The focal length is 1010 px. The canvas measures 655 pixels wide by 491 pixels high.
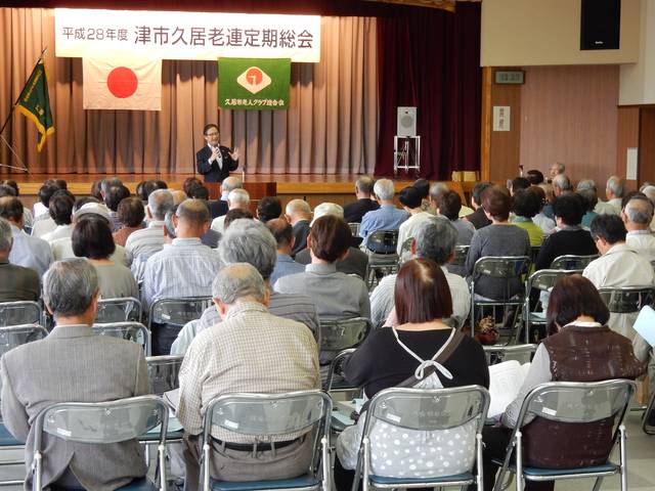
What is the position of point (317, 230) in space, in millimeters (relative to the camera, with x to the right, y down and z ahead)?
(-47, -72, 4887)

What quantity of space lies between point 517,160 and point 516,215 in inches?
310

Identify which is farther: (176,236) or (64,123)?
(64,123)

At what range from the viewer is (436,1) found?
14852 millimetres

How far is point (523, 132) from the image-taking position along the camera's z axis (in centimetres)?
1540

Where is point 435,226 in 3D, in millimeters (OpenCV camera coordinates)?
(533, -93, 4965)

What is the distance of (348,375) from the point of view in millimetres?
3617

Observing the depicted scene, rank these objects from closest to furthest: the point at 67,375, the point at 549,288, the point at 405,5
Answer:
1. the point at 67,375
2. the point at 549,288
3. the point at 405,5

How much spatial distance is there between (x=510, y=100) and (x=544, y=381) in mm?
12073

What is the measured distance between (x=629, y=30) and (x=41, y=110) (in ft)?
28.3

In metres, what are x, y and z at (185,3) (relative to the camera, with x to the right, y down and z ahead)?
(-2.15, -3.67, 15.23)

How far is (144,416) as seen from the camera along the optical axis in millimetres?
3221

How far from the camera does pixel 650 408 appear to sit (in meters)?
5.52

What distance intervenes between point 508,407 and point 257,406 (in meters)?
1.04

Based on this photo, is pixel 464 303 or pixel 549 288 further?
pixel 549 288

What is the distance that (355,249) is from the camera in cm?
636

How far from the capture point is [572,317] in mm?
3752

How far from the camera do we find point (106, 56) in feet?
49.6

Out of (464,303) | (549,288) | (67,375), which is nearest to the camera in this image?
(67,375)

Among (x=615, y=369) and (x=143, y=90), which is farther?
(x=143, y=90)

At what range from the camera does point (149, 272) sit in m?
5.43

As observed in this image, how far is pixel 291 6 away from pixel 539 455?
1253cm

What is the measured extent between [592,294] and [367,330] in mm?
1176
